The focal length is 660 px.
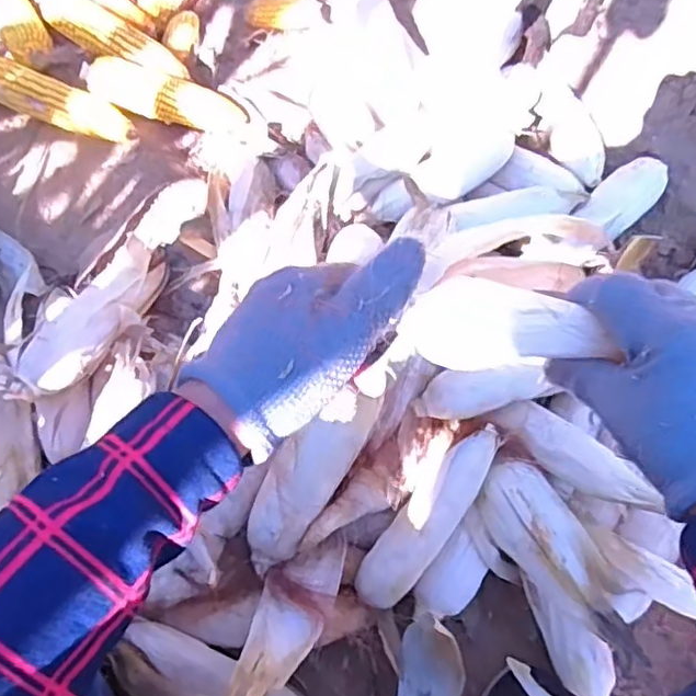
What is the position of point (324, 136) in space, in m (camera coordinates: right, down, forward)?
(-0.027, -0.240, 0.766)

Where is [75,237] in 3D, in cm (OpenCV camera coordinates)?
(-31.8, -12.9, 76.9)

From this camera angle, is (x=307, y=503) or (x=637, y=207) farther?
(x=637, y=207)

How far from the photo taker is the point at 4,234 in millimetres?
781

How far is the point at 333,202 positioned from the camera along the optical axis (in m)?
0.699

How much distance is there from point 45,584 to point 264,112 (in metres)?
0.728

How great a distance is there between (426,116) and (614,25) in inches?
9.73

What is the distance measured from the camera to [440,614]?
62.1 centimetres

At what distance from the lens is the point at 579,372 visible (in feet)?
1.111

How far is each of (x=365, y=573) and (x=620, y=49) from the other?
0.647m

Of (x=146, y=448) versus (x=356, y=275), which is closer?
(x=146, y=448)

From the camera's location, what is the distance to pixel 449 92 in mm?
770

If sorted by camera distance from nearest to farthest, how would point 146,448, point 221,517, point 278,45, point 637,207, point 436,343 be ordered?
point 146,448 → point 436,343 → point 221,517 → point 637,207 → point 278,45

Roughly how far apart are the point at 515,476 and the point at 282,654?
26.5cm

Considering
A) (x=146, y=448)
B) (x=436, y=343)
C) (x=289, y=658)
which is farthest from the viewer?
(x=289, y=658)

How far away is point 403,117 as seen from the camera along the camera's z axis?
2.442 ft

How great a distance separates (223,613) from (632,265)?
20.39 inches

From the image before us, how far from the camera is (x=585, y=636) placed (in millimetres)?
610

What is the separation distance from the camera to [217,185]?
75.2 cm

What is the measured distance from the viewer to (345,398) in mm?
339

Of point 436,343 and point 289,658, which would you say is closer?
point 436,343

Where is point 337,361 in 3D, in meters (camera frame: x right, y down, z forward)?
(-0.005, 0.006, 0.276)

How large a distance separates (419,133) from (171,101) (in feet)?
0.986
